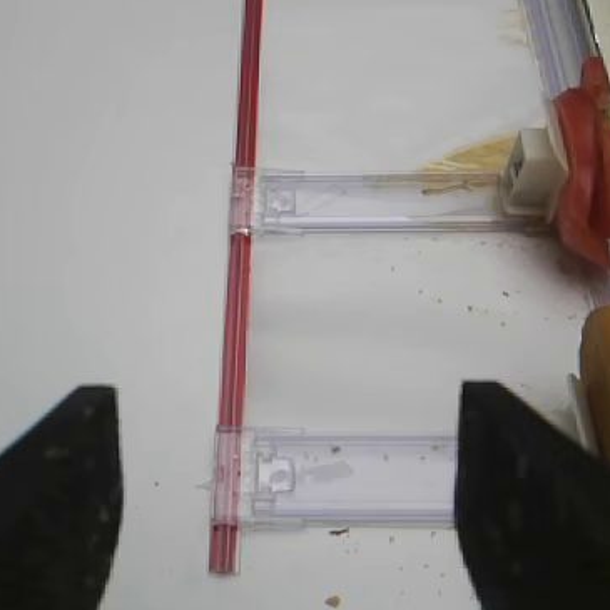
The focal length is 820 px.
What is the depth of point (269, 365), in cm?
36.1
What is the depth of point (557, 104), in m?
0.383
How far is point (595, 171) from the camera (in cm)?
35.5
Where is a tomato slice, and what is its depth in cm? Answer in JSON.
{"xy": [577, 114], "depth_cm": 37.0}
